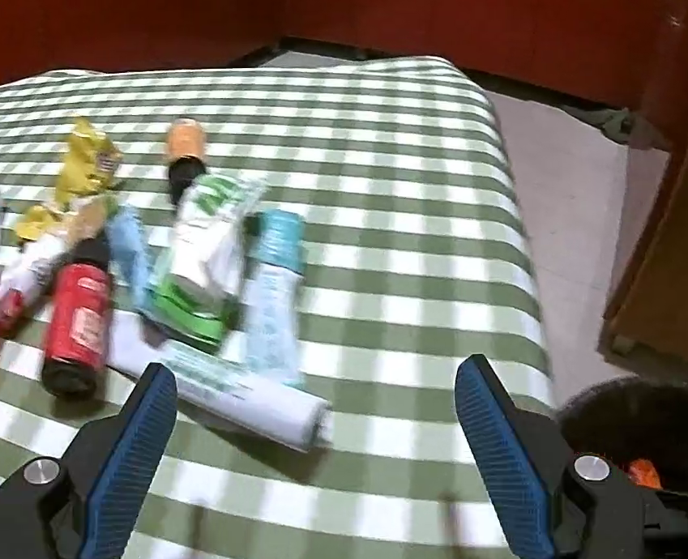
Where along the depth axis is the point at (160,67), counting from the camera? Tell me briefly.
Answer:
1468 millimeters from the camera.
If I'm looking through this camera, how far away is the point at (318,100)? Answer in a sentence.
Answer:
I'd estimate 342 millimeters.
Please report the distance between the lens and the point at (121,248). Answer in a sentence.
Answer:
It's 198 millimeters away.
